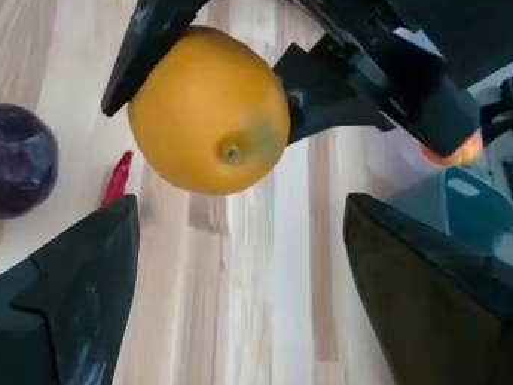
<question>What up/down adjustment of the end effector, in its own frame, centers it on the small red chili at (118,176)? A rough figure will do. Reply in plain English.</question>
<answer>The gripper should go 9cm down.</answer>
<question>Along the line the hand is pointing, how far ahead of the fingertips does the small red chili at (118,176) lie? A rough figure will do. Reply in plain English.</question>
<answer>Around 22cm to go.</answer>
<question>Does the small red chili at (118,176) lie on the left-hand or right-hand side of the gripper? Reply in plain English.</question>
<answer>Confirmed: left.</answer>
